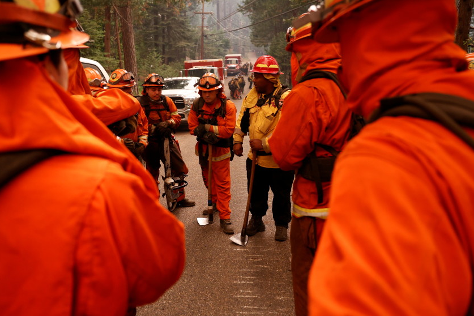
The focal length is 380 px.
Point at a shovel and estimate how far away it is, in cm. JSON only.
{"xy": [243, 235], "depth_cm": 401.4}
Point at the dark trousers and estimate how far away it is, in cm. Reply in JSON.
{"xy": [277, 188], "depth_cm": 399.7}
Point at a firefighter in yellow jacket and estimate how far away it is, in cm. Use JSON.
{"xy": [260, 133], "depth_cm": 391.0}
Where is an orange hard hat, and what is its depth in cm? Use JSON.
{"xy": [298, 33], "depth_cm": 277.6}
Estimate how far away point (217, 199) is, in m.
4.376
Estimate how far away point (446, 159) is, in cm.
125.5
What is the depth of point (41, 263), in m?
1.356
